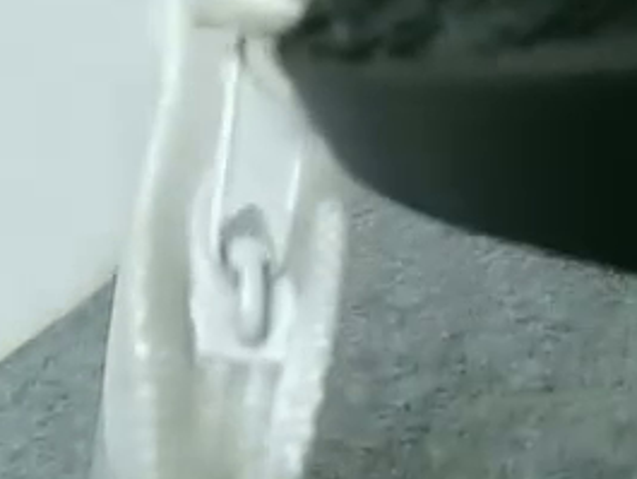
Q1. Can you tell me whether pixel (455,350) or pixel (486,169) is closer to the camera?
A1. Pixel (486,169).

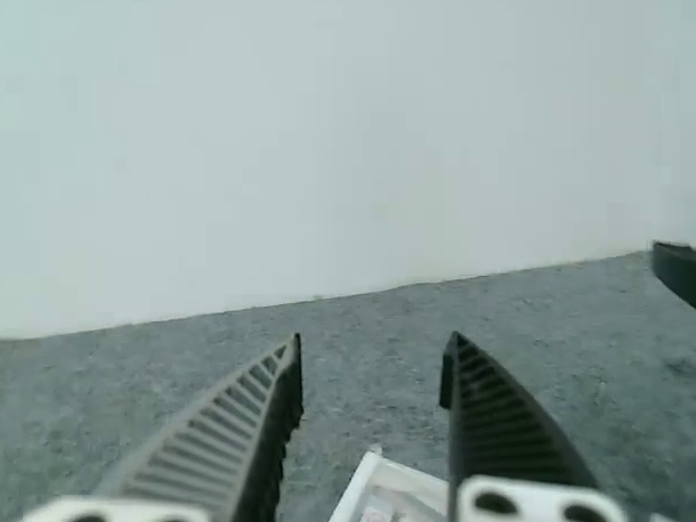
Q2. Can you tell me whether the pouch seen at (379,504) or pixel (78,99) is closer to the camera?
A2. The pouch seen at (379,504).

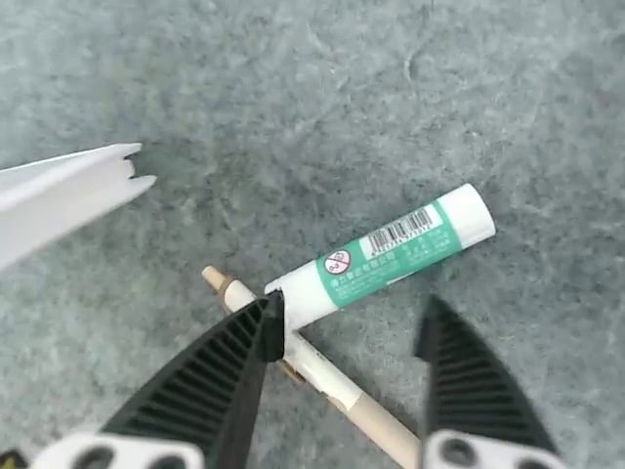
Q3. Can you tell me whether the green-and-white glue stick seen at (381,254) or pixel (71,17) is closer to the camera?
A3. The green-and-white glue stick seen at (381,254).

